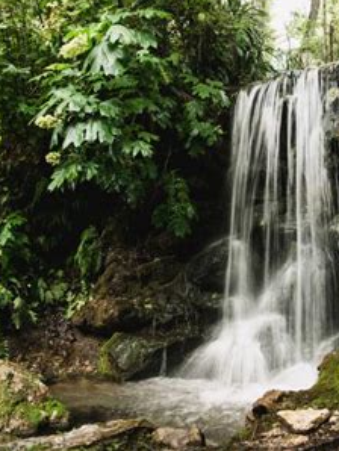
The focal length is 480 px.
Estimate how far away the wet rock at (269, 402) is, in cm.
343.0
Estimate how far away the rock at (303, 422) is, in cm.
304.9
